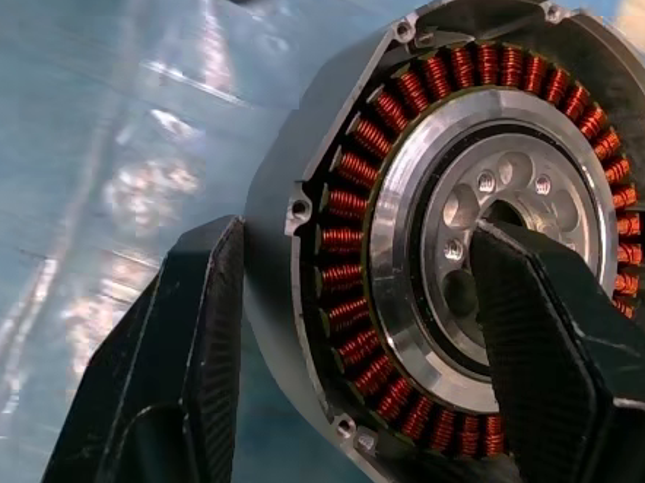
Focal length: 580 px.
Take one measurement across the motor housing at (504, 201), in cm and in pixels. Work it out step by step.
True span ≈ 9.6 cm
Endpoints: (315, 426), (633, 50)
Span in pixels = sqrt((633 - 315)^2 + (426 - 50)^2) = 492 px
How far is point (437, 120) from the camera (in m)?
0.102
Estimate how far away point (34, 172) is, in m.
0.118
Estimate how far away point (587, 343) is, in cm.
6.5
